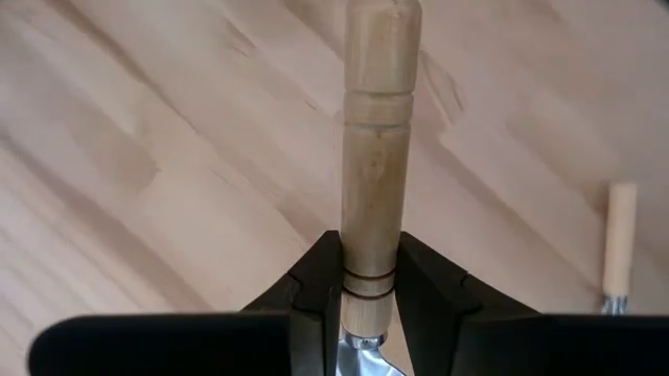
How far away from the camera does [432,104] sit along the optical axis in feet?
0.934

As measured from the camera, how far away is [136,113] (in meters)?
0.307

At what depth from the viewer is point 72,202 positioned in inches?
12.52

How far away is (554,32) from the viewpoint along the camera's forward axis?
0.897 ft

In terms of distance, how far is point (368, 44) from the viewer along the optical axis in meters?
0.071

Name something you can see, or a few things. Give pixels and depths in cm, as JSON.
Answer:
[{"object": "trowel", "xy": [372, 198], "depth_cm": 8.4}]

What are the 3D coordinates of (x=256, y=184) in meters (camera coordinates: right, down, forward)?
(-0.072, -0.006, 0.302)

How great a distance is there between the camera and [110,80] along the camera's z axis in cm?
30.7

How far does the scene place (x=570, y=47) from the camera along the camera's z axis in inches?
10.75

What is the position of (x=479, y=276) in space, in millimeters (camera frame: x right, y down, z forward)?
(122, 74, 290)

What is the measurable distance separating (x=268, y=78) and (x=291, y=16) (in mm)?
57

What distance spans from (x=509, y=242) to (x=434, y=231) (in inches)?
2.52

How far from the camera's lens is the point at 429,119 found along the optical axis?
28.6 centimetres

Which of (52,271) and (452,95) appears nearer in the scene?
(452,95)

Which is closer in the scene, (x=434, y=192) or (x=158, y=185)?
(x=434, y=192)

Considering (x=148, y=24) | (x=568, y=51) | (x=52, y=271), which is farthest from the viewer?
(x=52, y=271)

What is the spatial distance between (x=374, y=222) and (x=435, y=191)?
0.708 ft

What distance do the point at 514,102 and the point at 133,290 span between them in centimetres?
38.2
